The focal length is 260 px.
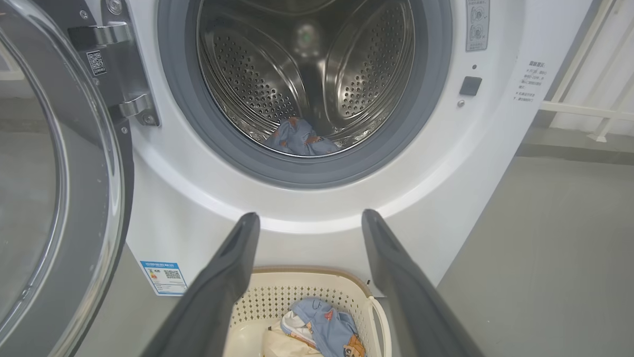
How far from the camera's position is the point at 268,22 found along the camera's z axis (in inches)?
19.76

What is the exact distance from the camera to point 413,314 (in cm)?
6.4

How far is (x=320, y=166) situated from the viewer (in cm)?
37.1

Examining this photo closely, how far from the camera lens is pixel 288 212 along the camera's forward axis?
40.8cm

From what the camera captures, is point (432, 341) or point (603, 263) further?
point (603, 263)

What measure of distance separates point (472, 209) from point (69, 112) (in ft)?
1.593

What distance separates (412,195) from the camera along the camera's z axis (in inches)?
15.15

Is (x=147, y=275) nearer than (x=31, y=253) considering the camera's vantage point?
No

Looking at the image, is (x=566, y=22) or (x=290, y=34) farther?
(x=290, y=34)

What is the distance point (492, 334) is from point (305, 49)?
27.10 inches

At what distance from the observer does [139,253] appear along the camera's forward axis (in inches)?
16.36

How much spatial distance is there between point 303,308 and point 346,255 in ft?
0.396

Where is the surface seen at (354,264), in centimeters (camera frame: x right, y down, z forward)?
(6.8, 15.4, 46.6)

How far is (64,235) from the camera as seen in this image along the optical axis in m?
0.202

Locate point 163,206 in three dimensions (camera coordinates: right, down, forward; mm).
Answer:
(-217, 40, 363)

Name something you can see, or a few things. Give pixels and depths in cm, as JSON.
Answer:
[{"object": "steel drum", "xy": [307, 67], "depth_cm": 56.2}, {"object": "door", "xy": [44, 188], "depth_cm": 20.5}]

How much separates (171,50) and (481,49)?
341mm

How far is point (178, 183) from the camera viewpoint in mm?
350
